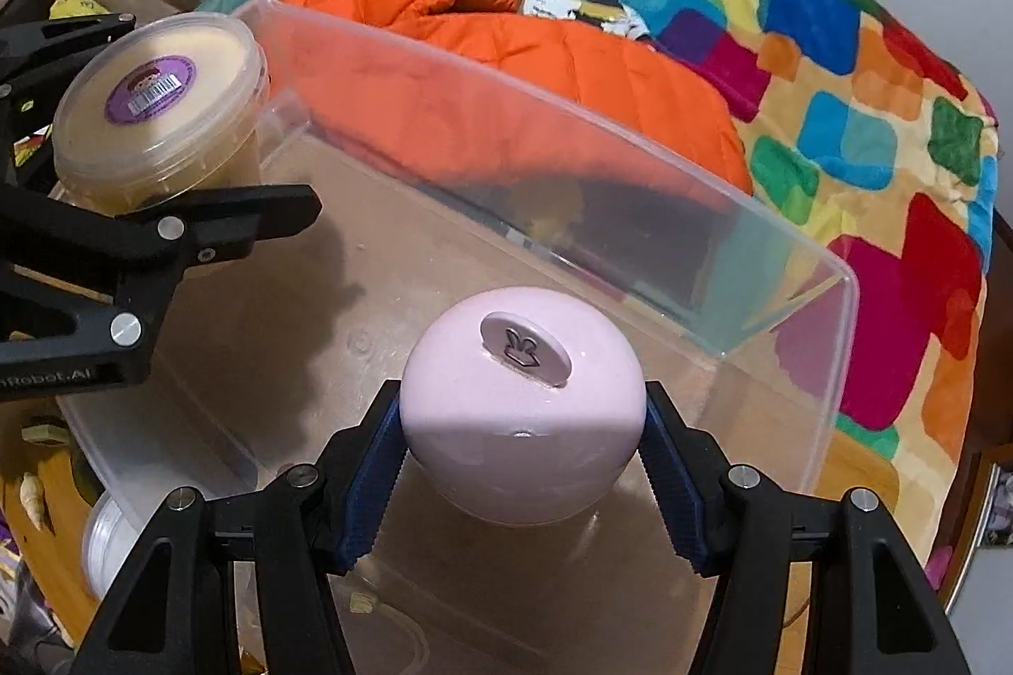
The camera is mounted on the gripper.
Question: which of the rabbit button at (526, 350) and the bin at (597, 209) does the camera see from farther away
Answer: The bin.

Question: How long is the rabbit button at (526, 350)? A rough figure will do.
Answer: 0.02 metres.

